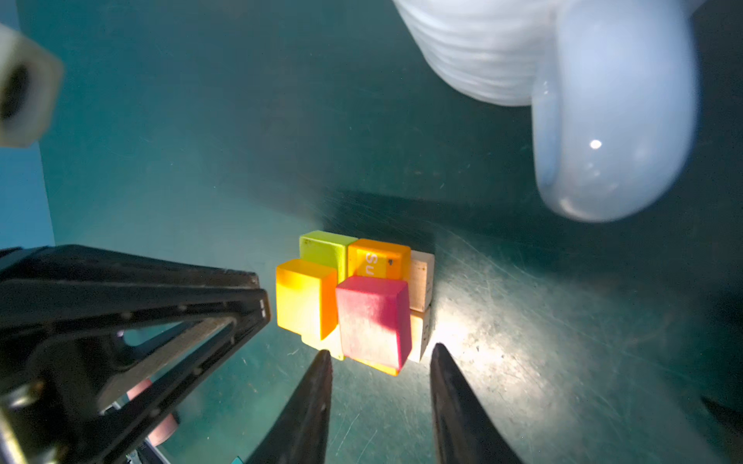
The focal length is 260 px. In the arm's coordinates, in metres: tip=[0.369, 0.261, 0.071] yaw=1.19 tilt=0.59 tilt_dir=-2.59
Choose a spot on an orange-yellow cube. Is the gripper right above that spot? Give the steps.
Orange-yellow cube: pixel (305, 281)
Where the gripper would land: (387, 339)
Gap right in the picture ≈ -0.044 m
Gap up in the picture ≈ 0.015 m
Picture right, in the arm's axes = (cos(yaw), sin(yaw)) = (cos(1.19), sin(1.19)) = (0.372, 0.928)
Picture up, in the arm's axes = (-sin(yaw), cos(yaw)) = (-0.928, 0.372)
Move = gap right * picture right + gap up * picture up = -0.044 * (0.372, 0.928) + 0.015 * (-0.928, 0.372) = (-0.030, -0.035) m
New position = tip + move = (0.369, 0.261) + (-0.030, -0.035) = (0.339, 0.226) m
Length of the move = sqrt((-0.030)^2 + (-0.035)^2) = 0.046 m
Lined up (within 0.02 m)? 0.046 >= 0.02, so no
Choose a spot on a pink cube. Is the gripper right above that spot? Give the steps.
Pink cube: pixel (372, 300)
Where the gripper would land: (387, 339)
Gap right in the picture ≈ -0.007 m
Gap up in the picture ≈ 0.014 m
Picture right, in the arm's axes = (cos(yaw), sin(yaw)) = (cos(1.19), sin(1.19)) = (0.372, 0.928)
Picture up, in the arm's axes = (-sin(yaw), cos(yaw)) = (-0.928, 0.372)
Move = gap right * picture right + gap up * picture up = -0.007 * (0.372, 0.928) + 0.014 * (-0.928, 0.372) = (-0.016, -0.001) m
New position = tip + move = (0.369, 0.261) + (-0.016, -0.001) = (0.353, 0.260) m
Length of the move = sqrt((-0.016)^2 + (-0.001)^2) = 0.016 m
Lined up (within 0.02 m)? 0.016 < 0.02, so yes
